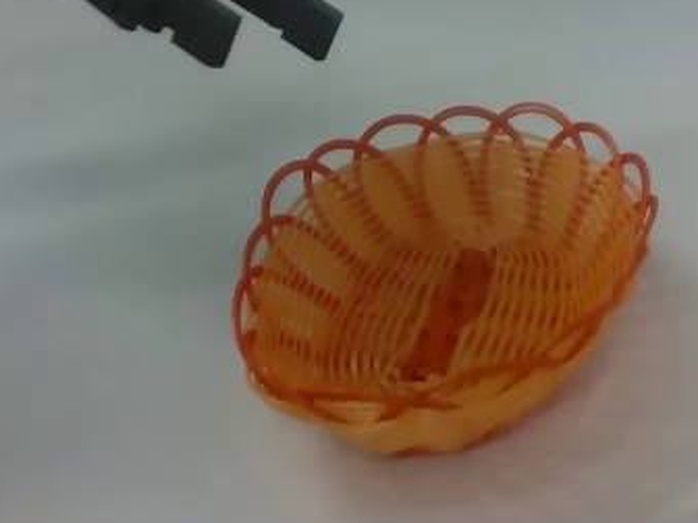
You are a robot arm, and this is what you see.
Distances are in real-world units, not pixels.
- What distance separates the spot at (545,364) from the spot at (360,115)?
- around 10.4 in
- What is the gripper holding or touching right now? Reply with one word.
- Nothing
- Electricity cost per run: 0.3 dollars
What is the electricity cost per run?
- 0.3 dollars per run
- Does the camera see the spot at (553,154) from a shorter distance than the spot at (545,364)?
- nope
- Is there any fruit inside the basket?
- No, the basket is empty.
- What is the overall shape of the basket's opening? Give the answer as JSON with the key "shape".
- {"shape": "oval"}
- depth of the spot at (94,150)
- around 24.0 in
- So how far is the spot at (94,150) from the basket seen at (449,283)?
- around 9.3 in
